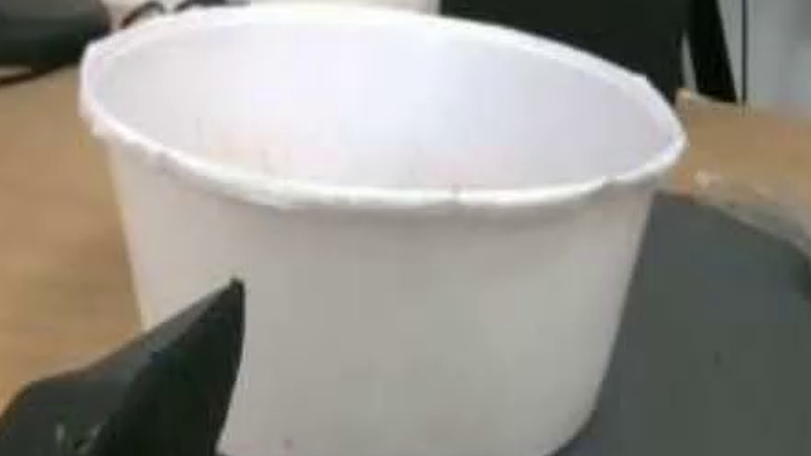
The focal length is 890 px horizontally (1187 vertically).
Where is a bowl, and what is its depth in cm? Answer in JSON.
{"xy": [385, 229], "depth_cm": 25.9}
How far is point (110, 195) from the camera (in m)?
0.497
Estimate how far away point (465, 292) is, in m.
0.276
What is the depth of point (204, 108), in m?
0.392
